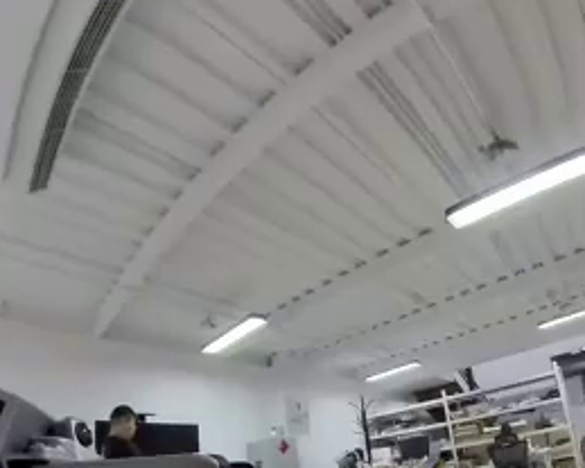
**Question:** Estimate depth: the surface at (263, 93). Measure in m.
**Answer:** 2.03 meters

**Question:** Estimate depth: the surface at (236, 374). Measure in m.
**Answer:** 4.98 meters

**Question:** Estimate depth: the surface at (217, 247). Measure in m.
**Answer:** 3.19 meters

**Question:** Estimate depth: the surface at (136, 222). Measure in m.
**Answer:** 2.87 meters

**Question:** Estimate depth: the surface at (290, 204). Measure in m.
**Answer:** 2.77 meters

